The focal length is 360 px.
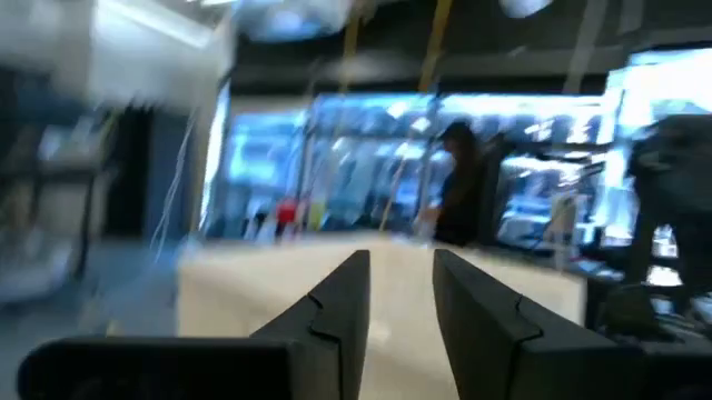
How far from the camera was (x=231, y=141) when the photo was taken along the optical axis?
440.5 centimetres

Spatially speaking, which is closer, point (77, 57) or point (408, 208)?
point (77, 57)

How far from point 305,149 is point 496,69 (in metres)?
2.179

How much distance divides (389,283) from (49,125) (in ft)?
9.913

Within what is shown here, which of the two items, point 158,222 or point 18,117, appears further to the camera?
point 158,222

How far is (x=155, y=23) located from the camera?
11.456 feet

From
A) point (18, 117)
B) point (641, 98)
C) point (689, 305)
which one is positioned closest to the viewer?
point (689, 305)

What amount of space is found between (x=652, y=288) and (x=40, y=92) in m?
3.447

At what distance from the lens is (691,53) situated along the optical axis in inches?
111.81

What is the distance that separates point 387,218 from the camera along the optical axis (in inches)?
109.64

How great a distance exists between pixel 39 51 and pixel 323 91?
96.80 inches

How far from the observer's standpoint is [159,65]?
358.5 cm

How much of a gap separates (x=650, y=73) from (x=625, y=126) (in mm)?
451

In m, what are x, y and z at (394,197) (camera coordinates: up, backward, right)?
(0.073, -3.847, 0.371)

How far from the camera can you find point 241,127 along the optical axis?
4374 mm

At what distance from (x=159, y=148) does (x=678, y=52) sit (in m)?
4.810

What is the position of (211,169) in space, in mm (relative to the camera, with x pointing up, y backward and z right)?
(407, -4222, -1735)

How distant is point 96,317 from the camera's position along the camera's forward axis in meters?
2.426

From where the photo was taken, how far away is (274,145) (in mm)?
4269

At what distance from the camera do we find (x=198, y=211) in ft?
13.782

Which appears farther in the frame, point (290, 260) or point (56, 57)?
point (56, 57)

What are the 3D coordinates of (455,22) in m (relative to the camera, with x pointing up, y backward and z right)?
(1.768, -3.488, 0.936)

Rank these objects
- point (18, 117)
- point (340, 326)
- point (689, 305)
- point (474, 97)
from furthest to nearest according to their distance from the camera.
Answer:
point (474, 97) > point (18, 117) > point (689, 305) > point (340, 326)
